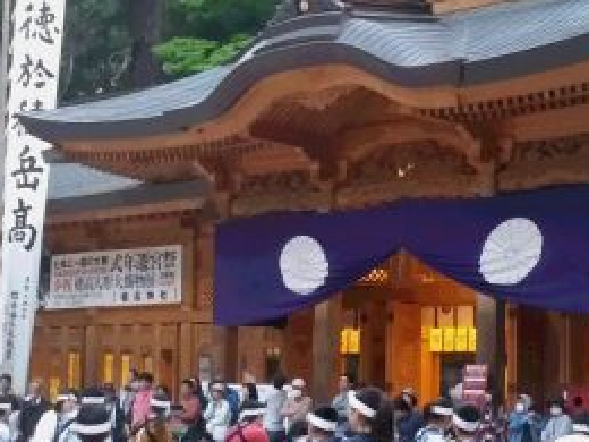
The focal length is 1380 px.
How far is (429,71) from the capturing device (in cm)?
1459

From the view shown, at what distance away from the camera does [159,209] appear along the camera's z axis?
20592 mm

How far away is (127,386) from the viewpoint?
1919 cm

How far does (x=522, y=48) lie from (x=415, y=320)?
7.35 metres

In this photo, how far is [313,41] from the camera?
1544 cm

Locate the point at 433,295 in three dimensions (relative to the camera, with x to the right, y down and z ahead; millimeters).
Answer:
(2068, 1111, 20425)

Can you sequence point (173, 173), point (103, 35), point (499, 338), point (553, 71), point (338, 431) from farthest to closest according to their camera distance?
point (103, 35) → point (173, 173) → point (499, 338) → point (553, 71) → point (338, 431)

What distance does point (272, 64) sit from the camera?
15.8m

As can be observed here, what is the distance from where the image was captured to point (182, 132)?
1753 centimetres

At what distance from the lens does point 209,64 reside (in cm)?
3066

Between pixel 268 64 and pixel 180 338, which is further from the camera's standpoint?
pixel 180 338

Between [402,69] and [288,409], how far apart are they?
4035 millimetres

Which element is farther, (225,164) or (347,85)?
(225,164)

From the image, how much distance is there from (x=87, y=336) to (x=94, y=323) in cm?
28

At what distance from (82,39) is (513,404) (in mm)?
19003

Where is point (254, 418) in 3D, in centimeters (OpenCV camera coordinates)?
(-32, 159, 1110)

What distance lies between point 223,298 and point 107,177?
14.5 feet

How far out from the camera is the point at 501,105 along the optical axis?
1476cm

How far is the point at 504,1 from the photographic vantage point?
17654 mm

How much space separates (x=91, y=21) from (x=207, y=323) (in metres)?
13.9

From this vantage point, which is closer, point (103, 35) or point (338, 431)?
point (338, 431)

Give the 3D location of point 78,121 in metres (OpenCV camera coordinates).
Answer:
(-2.88, -1.32, 18.56)

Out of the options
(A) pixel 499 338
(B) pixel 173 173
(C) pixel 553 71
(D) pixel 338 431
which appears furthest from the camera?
(B) pixel 173 173
